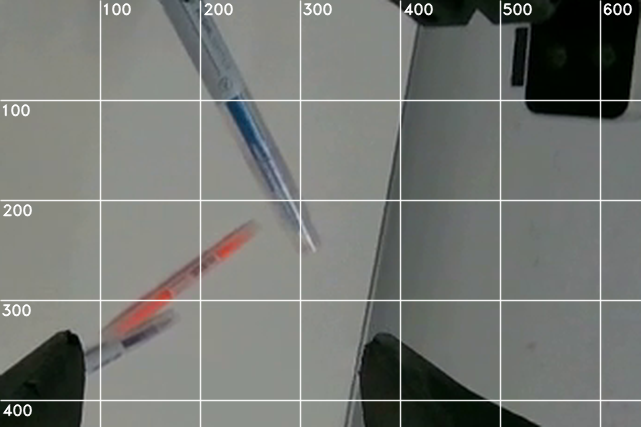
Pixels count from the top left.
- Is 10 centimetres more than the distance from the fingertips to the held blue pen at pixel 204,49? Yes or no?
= Yes
